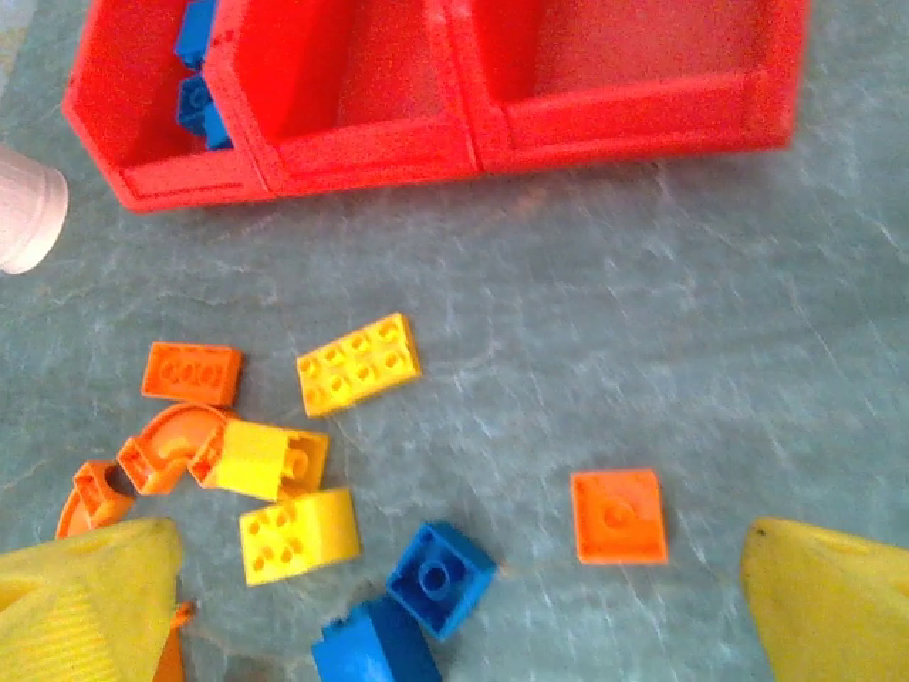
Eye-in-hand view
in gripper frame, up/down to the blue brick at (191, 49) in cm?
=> up by 8.4 cm
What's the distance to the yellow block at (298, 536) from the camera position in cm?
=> approx. 25.3 cm
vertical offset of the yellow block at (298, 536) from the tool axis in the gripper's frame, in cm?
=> down by 12.0 cm
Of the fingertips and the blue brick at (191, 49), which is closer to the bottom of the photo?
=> the fingertips
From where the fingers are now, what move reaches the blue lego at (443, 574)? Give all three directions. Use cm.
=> left by 0.7 cm, down by 11.5 cm, forward by 9.3 cm
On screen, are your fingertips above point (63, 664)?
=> yes
